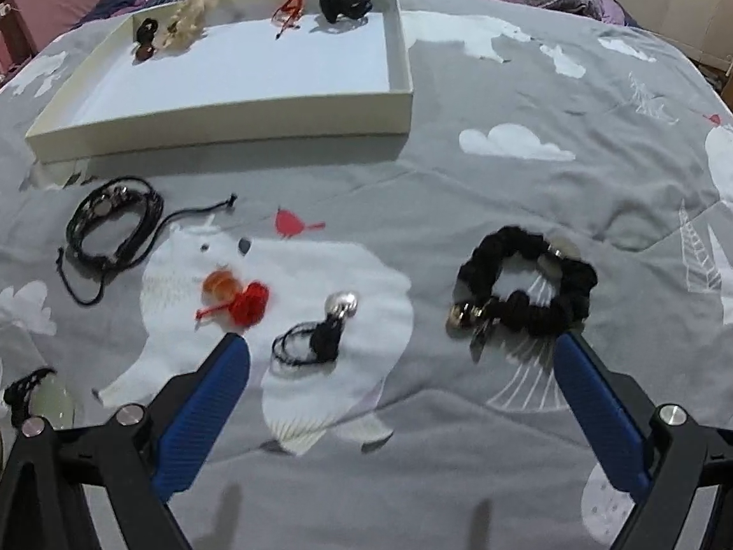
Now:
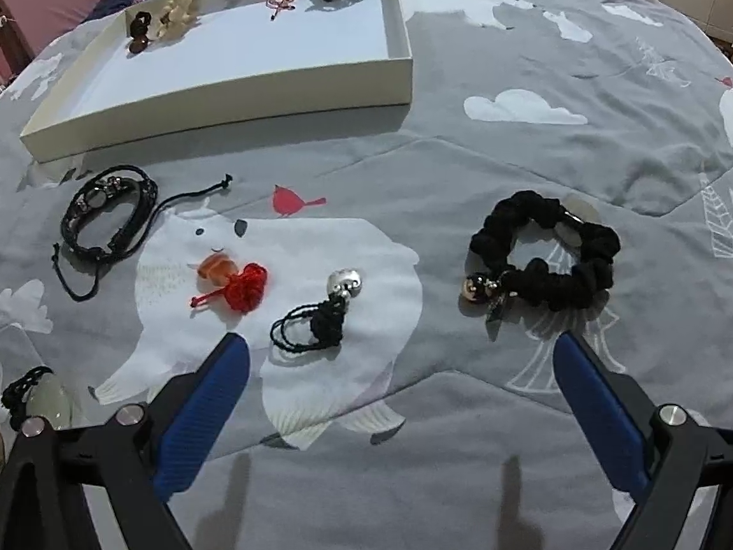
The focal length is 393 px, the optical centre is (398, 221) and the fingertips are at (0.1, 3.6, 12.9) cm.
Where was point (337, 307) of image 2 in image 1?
[334, 326]
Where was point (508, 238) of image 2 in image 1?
[494, 269]
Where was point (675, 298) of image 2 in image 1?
[647, 330]
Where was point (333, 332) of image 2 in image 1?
[329, 350]
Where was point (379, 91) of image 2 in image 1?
[379, 120]
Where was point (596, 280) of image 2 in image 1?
[573, 312]
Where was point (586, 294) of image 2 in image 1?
[563, 324]
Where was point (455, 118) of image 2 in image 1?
[450, 150]
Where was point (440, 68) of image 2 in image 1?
[438, 100]
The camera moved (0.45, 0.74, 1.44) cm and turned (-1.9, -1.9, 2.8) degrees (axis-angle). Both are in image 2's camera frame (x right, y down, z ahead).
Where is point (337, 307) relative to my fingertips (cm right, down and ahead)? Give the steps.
Same point in image 1: (334, 326)
Lens distortion: too large to triangulate
Estimated depth ≈ 15.5 cm
Right of the camera = (x - centre x) · depth / focal length = (337 - 398) · 15.5 / 393 = -2.4 cm
Down from the camera = (y - centre y) · depth / focal length = (307 - 221) · 15.5 / 393 = 3.4 cm
From the fingertips = (right, down, depth) - fingertips = (-2.4, 3.4, 15.5) - (0.1, 3.6, 12.9) = (-2.5, -0.2, 2.6) cm
Between the fingers? no
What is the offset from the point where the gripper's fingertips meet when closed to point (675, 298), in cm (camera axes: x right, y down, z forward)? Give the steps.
Same point in image 1: (647, 330)
Lens distortion: too large to triangulate
Estimated depth ≈ 15.7 cm
Right of the camera ≈ 13.7 cm
Down from the camera ≈ 3.8 cm
From the fingertips = (right, down, depth) - fingertips = (13.7, 3.8, 15.7) - (0.1, 3.6, 12.9) = (13.6, 0.2, 2.8) cm
Between the fingers? no
